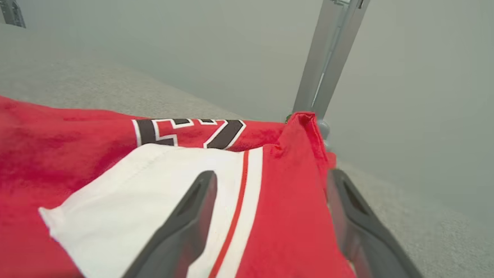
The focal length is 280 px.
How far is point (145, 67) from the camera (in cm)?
67.1
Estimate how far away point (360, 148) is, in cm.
54.1
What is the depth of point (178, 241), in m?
0.075
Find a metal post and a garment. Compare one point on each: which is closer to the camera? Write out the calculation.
Metal post: pixel (334, 27), depth: about 45.2 cm
Garment: pixel (14, 168), depth: about 15.9 cm
Comparison: 15.9 < 45.2
Closer to the camera: garment
